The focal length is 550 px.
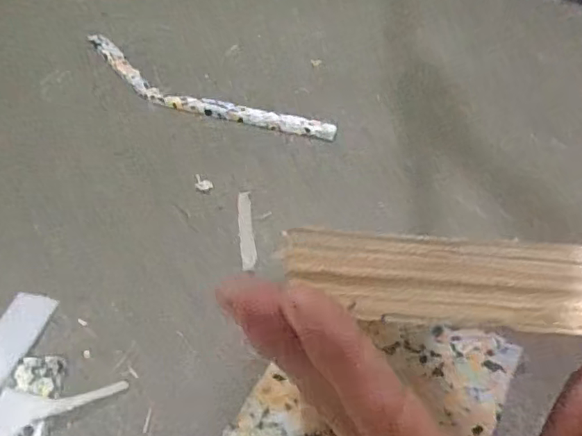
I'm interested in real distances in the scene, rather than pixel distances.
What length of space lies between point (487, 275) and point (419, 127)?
0.718m

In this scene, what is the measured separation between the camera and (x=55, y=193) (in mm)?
779

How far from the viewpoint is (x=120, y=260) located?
2.308 feet

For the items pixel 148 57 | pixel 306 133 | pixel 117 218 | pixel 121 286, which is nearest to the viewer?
pixel 121 286

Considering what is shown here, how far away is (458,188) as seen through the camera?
777 millimetres

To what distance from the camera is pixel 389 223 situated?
759 mm

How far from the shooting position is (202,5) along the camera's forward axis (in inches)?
42.25

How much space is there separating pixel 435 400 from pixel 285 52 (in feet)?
2.202

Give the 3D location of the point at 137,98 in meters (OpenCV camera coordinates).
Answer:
(-0.245, -0.190, 0.883)

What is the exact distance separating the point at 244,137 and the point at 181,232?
0.192m

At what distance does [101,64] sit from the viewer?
3.111 feet

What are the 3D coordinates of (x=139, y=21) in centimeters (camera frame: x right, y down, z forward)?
(-28.3, -36.8, 103.9)

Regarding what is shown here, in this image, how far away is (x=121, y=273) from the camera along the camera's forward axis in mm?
691

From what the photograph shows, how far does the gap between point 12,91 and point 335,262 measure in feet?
2.958

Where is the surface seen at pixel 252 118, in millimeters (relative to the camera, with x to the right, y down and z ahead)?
(-60, -155, 864)

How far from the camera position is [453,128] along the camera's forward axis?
84.8 cm

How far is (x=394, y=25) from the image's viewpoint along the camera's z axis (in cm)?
106.7

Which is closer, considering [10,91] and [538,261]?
[538,261]

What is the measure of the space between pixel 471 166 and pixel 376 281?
67.3 centimetres

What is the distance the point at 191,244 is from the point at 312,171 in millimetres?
206

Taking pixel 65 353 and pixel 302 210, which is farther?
pixel 302 210

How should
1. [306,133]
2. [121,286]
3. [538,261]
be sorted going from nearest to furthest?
[538,261], [121,286], [306,133]

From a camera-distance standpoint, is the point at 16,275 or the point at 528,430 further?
the point at 16,275
